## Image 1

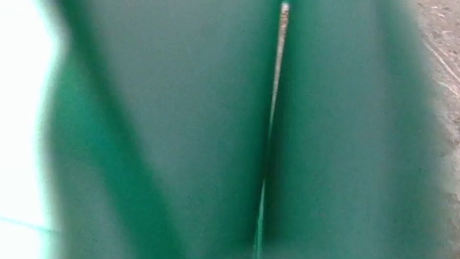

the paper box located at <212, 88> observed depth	198mm.
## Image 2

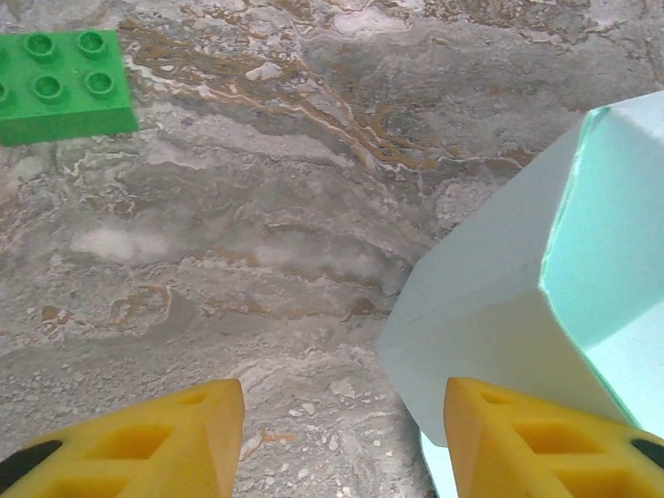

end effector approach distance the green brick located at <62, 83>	80mm.
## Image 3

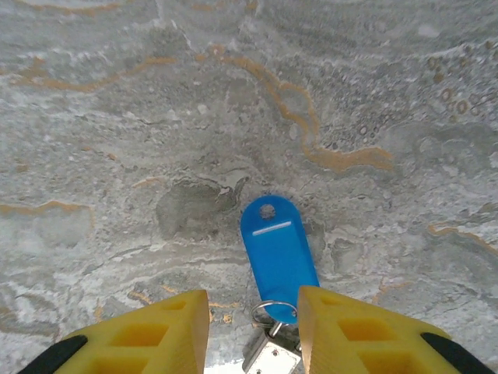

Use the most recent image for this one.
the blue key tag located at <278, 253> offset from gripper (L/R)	Right by 9mm.
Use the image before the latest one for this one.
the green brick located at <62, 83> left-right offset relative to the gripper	Left by 97mm.
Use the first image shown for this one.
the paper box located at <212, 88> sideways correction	Left by 11mm.
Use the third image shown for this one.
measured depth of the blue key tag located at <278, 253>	111mm.
